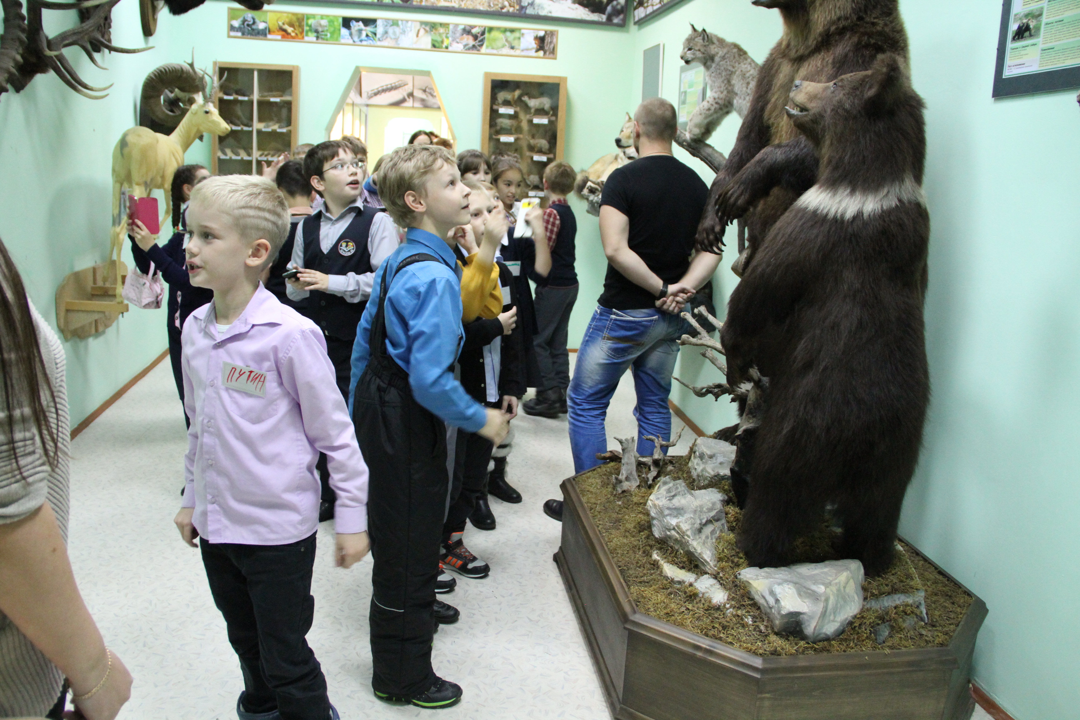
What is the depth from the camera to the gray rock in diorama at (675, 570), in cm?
209.8
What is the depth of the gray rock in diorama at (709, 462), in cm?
265.0
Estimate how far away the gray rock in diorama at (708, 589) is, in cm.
199.2
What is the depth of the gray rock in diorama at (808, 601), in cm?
183.7
